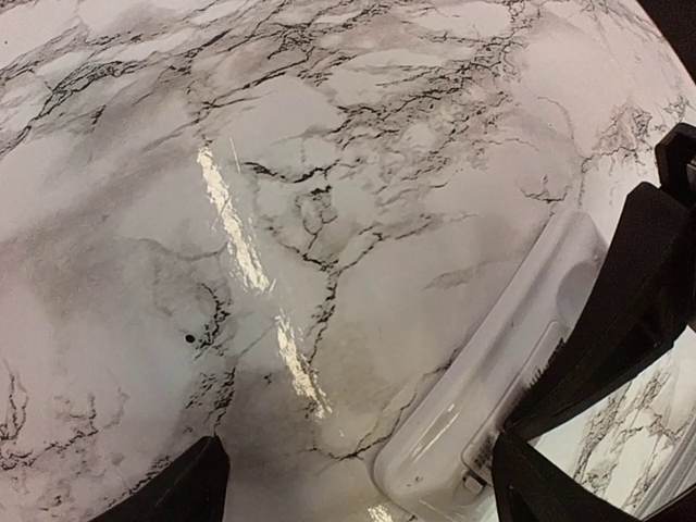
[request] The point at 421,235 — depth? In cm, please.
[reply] 12.5 cm
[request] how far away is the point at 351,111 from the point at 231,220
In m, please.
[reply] 0.058 m
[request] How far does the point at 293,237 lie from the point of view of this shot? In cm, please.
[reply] 11.3 cm
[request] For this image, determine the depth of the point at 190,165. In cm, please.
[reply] 10.6 cm
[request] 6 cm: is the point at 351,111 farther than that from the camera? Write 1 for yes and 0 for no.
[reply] 1
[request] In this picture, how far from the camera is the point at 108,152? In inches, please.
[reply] 3.9 in
